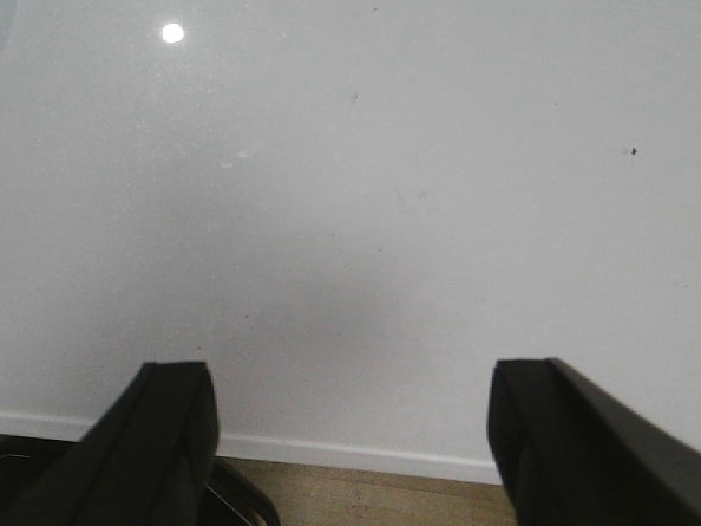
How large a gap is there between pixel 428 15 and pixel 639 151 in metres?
0.133

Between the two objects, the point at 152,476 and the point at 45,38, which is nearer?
the point at 152,476

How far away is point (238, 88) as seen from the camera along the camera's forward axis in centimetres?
29.8

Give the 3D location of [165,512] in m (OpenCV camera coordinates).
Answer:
(-0.025, 0.033, 0.079)

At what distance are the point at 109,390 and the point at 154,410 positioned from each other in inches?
7.51

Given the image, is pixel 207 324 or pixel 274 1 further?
pixel 274 1

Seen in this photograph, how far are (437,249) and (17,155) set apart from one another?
21.0cm

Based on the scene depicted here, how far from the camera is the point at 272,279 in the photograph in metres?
0.280

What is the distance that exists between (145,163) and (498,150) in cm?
18.0

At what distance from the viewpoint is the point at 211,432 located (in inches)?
4.16

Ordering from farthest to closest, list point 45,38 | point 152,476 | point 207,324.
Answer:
point 45,38, point 207,324, point 152,476

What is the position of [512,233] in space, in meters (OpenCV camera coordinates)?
(0.082, -0.015, 0.296)

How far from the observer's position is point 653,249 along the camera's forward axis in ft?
0.988

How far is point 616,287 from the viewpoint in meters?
0.295

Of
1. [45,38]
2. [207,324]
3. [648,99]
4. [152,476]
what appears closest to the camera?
[152,476]

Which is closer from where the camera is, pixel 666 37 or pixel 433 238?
pixel 433 238

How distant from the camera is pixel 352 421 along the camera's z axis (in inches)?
10.65

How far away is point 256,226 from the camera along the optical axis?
0.284 meters

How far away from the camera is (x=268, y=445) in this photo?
0.265 metres

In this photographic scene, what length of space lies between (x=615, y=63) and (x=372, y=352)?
0.208 meters

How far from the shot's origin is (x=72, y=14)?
297mm

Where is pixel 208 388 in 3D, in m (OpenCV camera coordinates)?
(-0.026, 0.022, 0.105)
